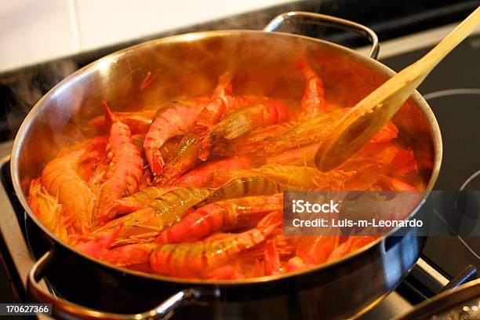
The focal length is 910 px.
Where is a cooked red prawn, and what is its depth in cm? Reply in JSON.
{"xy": [221, 217], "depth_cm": 64.9}
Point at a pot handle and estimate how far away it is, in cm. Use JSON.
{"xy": [325, 23], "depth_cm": 78.6}
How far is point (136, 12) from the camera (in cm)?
84.7
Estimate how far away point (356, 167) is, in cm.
70.8
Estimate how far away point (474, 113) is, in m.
0.81
